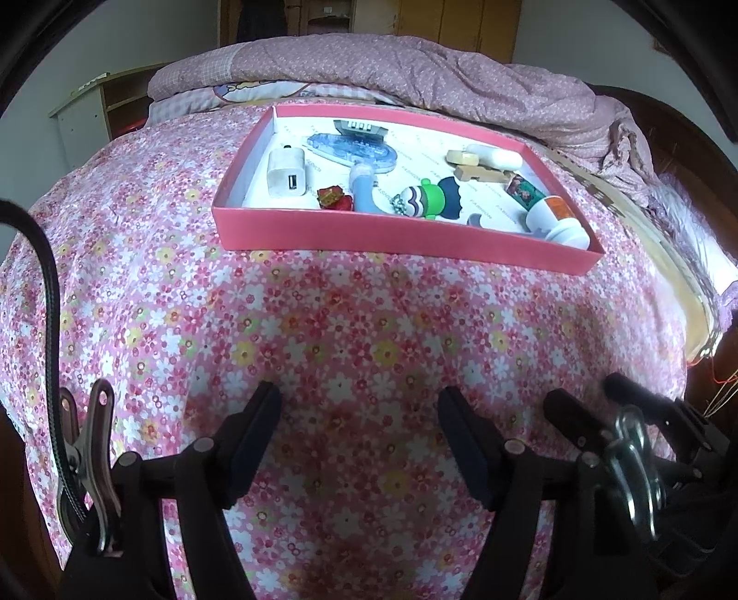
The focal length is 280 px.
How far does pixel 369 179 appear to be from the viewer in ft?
0.564

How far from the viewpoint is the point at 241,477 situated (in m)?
0.067

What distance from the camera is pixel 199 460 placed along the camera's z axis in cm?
6.2

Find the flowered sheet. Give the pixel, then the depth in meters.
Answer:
(346, 323), 0.139 meters

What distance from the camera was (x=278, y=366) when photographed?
4.93 inches

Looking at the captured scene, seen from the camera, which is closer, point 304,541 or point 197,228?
point 304,541

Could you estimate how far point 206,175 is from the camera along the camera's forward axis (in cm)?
19.1

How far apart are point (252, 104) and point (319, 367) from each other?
72.1 cm

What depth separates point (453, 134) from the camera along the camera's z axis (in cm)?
24.5

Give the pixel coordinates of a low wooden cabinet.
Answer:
(88, 120)

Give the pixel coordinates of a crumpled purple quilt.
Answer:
[437,79]

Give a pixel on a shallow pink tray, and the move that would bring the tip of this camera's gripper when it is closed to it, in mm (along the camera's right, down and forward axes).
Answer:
[391,236], offset (19, -78, 19)

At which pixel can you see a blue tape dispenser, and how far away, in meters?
(355, 148), 0.203 meters

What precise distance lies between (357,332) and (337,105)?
229 mm

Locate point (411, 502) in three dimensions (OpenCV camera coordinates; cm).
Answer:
(2.3, 8.0, 10.1)

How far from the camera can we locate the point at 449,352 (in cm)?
13.9

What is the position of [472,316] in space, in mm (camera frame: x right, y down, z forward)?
(65, 0, 151)

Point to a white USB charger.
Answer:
(286,178)

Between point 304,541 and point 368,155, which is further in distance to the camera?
point 368,155

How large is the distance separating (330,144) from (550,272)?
0.206 meters

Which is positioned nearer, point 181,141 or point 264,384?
point 264,384

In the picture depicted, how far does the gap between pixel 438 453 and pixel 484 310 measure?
0.280 feet

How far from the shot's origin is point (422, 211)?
17.4 cm
